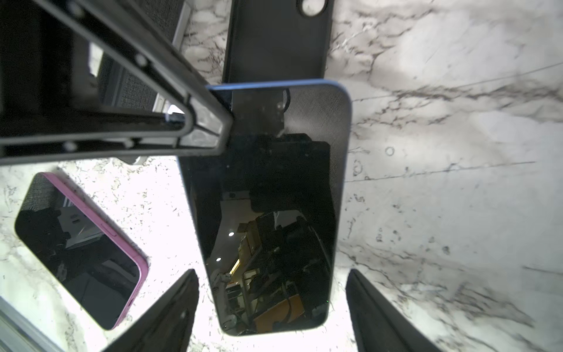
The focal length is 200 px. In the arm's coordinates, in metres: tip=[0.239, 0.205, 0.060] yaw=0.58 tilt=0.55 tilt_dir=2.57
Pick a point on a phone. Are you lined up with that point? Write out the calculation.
Phone: at (267, 198)
Spot straight below the gripper: (275, 272)
Offset right in the image ≈ -0.001 m
Offset up in the image ≈ 0.037 m
Image right, in the arm's axes = (cos(yaw), sin(yaw)) = (cos(0.58), sin(0.58)) = (0.836, 0.548)
Image up, in the arm's axes = (-sin(yaw), cos(yaw)) = (-0.548, 0.836)
Move = offset right × image right + offset up × image up = -0.001 × (0.836, 0.548) + 0.037 × (-0.548, 0.836) = (-0.021, 0.030) m
New position = tip + move = (0.239, 0.205) + (-0.021, 0.030) = (0.218, 0.235) m
Distance to move = √((-0.021)² + 0.030²) = 0.037 m
Lined up (within 0.02 m)? 0.037 ≥ 0.02, so no
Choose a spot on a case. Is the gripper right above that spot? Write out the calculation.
Case: at (277, 40)
Spot straight below the gripper: (275, 272)
Offset right in the image ≈ -0.007 m
Offset up in the image ≈ 0.142 m
Image right, in the arm's axes = (cos(yaw), sin(yaw)) = (cos(0.58), sin(0.58)) = (0.836, 0.548)
Image up, in the arm's axes = (-sin(yaw), cos(yaw)) = (-0.548, 0.836)
Move = offset right × image right + offset up × image up = -0.007 × (0.836, 0.548) + 0.142 × (-0.548, 0.836) = (-0.084, 0.115) m
New position = tip + move = (0.239, 0.205) + (-0.084, 0.115) = (0.155, 0.320) m
Distance to move = √((-0.084)² + 0.115²) = 0.142 m
Lined up (within 0.02 m)? 0.142 ≥ 0.02, so no
